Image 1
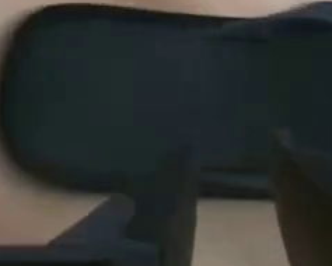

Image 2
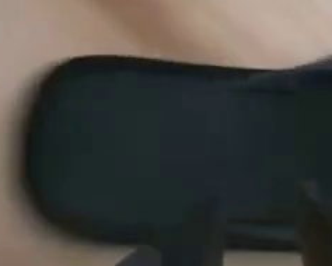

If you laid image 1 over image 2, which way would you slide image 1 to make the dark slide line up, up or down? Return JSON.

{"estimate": "down"}

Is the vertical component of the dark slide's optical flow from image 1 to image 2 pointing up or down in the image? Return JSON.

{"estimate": "down"}

